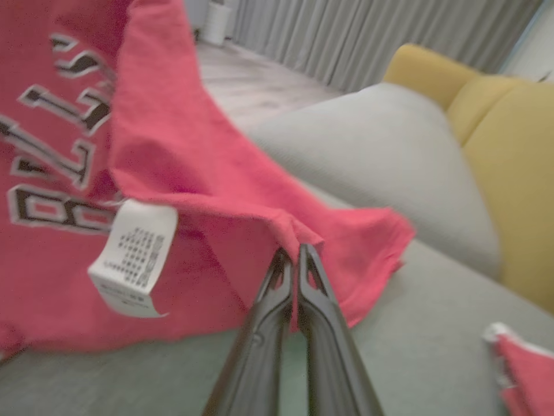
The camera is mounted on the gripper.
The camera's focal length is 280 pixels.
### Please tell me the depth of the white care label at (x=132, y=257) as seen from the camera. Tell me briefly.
Around 10.2 centimeters.

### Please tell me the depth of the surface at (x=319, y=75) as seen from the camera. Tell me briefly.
Around 339.5 centimeters.

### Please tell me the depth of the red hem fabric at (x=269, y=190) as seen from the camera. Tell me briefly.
Around 19.0 centimeters.

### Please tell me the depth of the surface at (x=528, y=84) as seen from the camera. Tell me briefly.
Around 101.2 centimeters.

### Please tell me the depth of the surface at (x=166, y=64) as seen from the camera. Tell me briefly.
Around 17.0 centimeters.

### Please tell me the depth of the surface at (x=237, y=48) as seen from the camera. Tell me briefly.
Around 341.1 centimeters.

